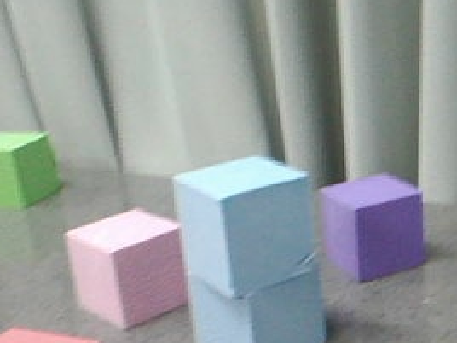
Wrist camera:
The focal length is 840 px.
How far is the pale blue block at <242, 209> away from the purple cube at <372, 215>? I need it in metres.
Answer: 0.167
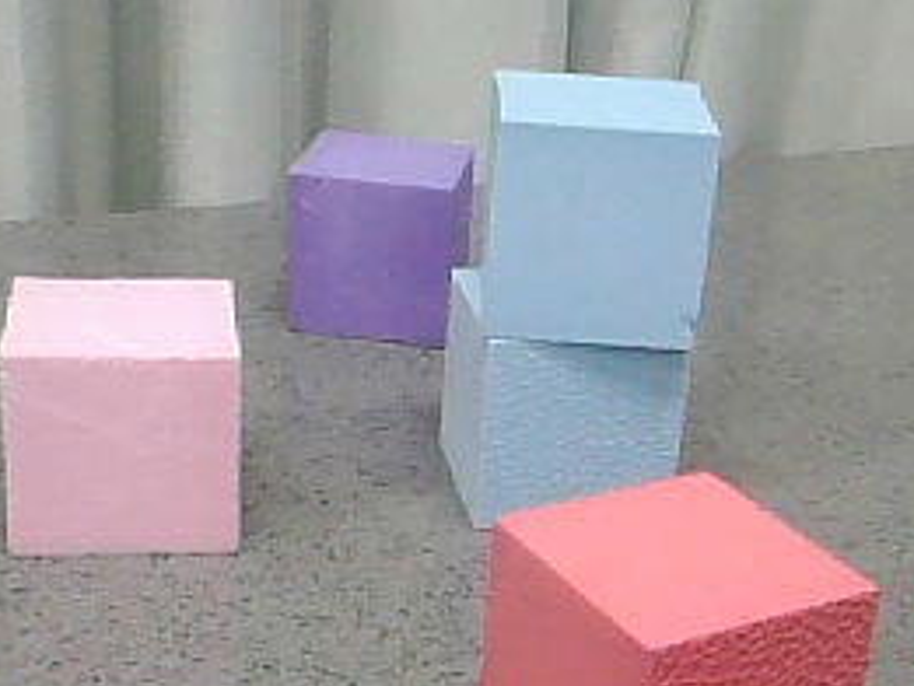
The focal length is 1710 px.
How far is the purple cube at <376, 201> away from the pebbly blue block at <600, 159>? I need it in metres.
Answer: 0.168
